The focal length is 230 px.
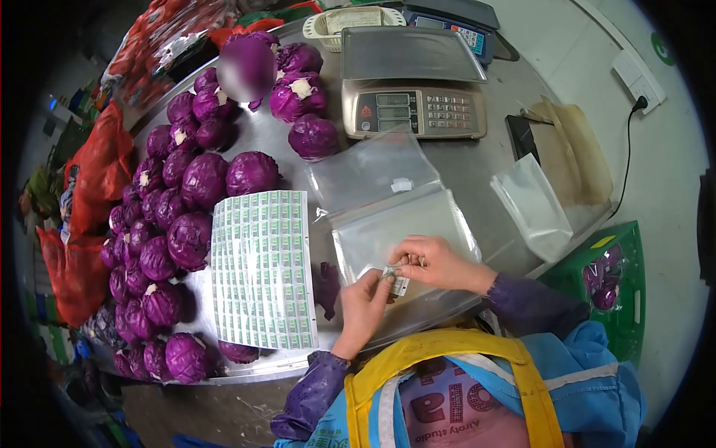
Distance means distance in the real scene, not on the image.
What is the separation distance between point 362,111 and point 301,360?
55.4cm

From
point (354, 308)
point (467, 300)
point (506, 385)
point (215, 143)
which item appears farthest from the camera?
point (215, 143)

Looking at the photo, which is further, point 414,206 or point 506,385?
point 414,206

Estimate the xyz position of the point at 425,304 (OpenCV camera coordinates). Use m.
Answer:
(0.121, 0.154, 0.436)

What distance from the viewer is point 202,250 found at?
1.276 ft

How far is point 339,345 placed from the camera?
30.3 cm

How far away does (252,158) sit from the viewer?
40.3 cm

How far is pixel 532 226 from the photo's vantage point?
44.2 cm

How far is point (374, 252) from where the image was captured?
1.455ft

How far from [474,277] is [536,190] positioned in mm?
365

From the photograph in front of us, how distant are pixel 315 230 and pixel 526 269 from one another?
0.48 meters

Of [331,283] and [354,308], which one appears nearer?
[354,308]

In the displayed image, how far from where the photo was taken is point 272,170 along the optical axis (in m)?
0.45

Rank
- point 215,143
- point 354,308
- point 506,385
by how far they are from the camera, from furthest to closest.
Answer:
point 215,143 > point 354,308 > point 506,385

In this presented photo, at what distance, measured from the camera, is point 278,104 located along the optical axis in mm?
415

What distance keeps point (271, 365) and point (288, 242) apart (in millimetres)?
293

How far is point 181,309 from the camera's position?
0.42 metres

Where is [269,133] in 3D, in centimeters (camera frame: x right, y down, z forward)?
(-25.1, -24.9, 53.1)

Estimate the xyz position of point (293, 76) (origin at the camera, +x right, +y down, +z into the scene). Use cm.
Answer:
(-15.8, -33.4, 40.9)

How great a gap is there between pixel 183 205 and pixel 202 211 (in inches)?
2.24

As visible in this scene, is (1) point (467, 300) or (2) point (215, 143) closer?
(1) point (467, 300)

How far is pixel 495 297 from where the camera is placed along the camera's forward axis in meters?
0.27

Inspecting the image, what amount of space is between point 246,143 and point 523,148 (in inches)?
43.92
